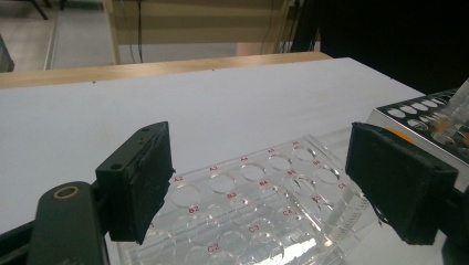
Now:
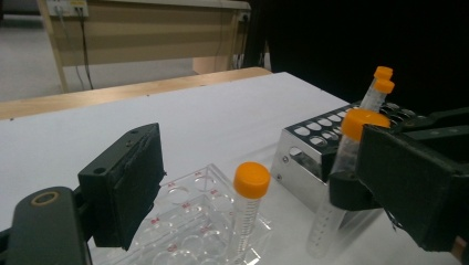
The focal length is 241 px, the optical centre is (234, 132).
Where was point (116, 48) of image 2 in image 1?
[168, 28]
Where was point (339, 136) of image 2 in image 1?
[440, 122]
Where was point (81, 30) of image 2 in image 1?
[138, 10]
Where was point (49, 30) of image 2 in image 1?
[109, 9]
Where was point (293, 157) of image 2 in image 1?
hidden
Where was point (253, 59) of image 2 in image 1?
[303, 46]
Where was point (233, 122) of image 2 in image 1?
[301, 102]
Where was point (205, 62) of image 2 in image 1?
[250, 47]
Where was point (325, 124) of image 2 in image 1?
[421, 108]
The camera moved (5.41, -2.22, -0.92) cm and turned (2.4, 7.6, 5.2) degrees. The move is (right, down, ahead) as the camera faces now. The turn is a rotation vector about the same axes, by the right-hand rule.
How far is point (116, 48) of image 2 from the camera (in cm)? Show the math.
In image 1: (168, 28)
Lens distortion: small
Corrected for the turn = (168, 28) rotated by (-2.4, -7.6, -5.2) degrees = (124, 43)
Parallax in x = 124 − 116 = 8 px, too small to triangulate
Estimated depth ≈ 144.3 cm
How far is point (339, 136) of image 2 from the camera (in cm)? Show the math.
In image 1: (440, 122)
Lens distortion: small
Corrected for the turn = (440, 122) rotated by (-2.4, -7.6, -5.2) degrees = (389, 117)
Parallax in x = 389 − 339 = 50 px
Pixels from centre = 389 − 234 = 155 px
Depth = (focal length × move right − pixels from centre × move ahead) ÷ parallax = (241 × 5.41 − 155 × (-0.92)) ÷ 50 = (1303.81 − (-142.6)) ÷ 50 = 1446.41 ÷ 50 = 28.9 cm
